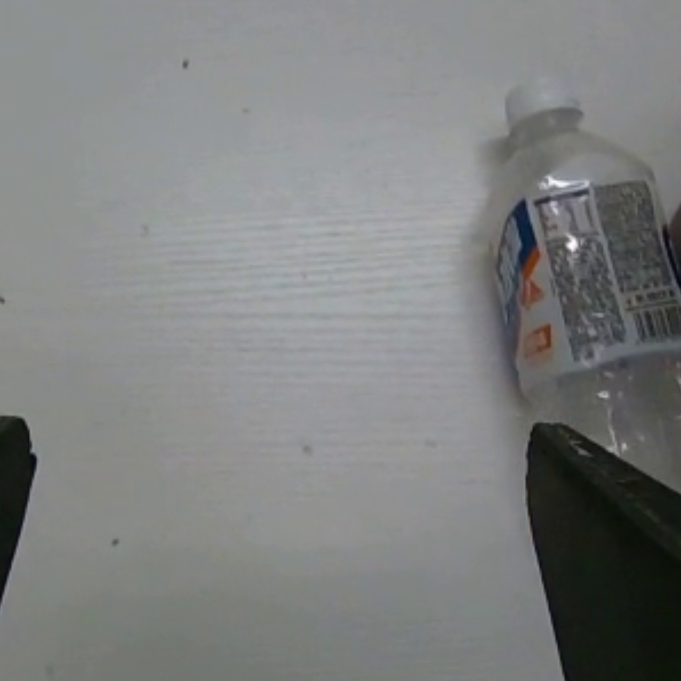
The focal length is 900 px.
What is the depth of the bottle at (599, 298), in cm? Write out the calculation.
Real span ≈ 6.8 cm
Endpoints: (506, 324), (676, 278)
Span in pixels = sqrt((676 - 506)^2 + (324 - 278)^2) = 176 px
Distance = focal length * real span / span in pixels = 900 * 6.8 / 176 = 34.8 cm
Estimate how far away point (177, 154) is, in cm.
42.1
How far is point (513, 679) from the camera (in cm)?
37.3
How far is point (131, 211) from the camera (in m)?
0.414
